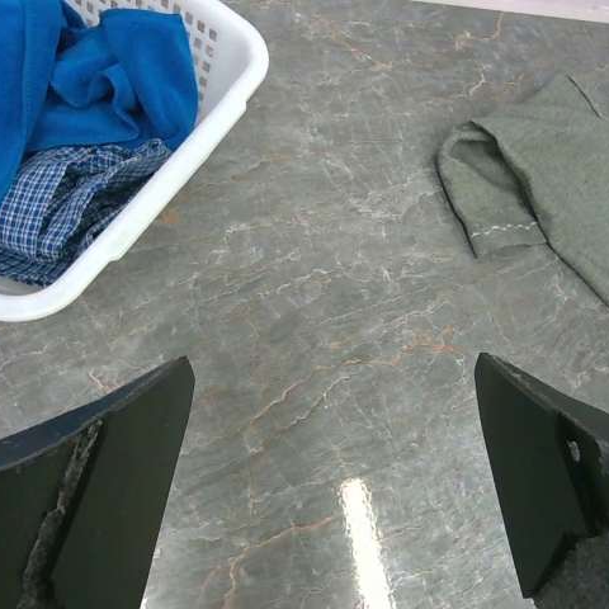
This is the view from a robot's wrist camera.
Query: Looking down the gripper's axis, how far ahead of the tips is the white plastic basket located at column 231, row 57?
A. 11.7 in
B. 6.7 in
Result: A
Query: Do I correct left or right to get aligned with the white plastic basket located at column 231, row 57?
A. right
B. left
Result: B
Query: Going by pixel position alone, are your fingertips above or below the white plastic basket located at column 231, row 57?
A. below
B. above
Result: A
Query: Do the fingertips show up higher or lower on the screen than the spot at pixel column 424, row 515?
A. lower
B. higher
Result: B
